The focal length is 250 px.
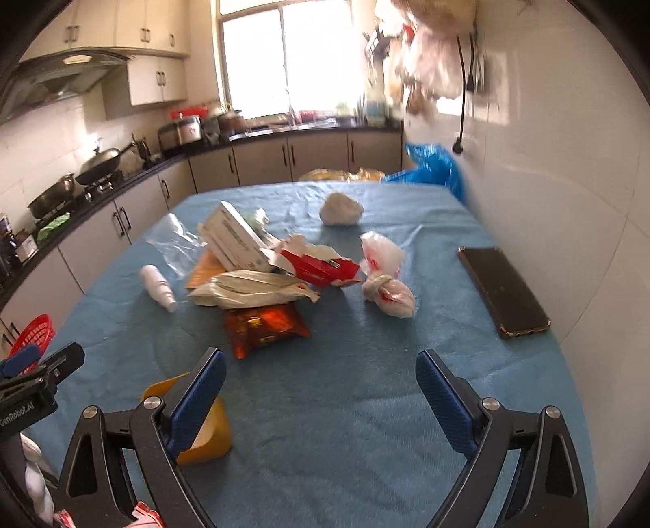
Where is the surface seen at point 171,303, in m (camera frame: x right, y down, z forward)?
(-0.194, 0.031, 0.283)

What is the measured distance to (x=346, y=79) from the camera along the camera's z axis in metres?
1.542

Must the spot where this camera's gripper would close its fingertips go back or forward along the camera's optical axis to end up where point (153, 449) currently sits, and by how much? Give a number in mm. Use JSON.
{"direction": "back", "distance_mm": 86}

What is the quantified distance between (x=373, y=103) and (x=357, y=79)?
266 millimetres

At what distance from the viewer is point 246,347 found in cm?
22.0

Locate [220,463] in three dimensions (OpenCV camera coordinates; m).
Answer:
(-0.080, 0.147, 0.147)

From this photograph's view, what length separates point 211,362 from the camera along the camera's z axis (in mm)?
93

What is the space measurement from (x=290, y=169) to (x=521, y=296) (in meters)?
1.530

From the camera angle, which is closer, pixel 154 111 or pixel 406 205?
pixel 406 205

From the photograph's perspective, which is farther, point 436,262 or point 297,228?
point 297,228

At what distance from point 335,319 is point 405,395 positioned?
4.39 inches

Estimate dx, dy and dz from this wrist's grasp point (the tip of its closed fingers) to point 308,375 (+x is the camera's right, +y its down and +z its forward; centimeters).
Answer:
(-1.1, 5.0, 8.3)

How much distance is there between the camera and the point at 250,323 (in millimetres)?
228

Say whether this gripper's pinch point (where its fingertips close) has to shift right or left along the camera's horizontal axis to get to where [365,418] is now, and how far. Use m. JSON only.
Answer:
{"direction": "right", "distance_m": 0.035}

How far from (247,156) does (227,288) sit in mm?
1510

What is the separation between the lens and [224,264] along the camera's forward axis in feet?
0.982

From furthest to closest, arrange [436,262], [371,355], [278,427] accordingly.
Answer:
[436,262], [371,355], [278,427]

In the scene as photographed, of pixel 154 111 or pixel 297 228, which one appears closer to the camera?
pixel 297 228

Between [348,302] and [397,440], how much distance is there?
162 mm

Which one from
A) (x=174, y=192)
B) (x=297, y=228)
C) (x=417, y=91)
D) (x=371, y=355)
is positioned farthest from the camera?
(x=174, y=192)

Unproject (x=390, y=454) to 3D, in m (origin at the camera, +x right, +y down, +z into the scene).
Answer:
(0.052, 0.129, 0.145)

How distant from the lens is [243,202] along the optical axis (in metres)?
0.598

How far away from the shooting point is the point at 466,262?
0.306 metres

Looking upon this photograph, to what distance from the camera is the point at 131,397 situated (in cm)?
19.3

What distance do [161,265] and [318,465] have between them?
1.413 feet

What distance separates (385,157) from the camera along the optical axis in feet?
4.641

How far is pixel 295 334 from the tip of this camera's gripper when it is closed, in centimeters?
11.7
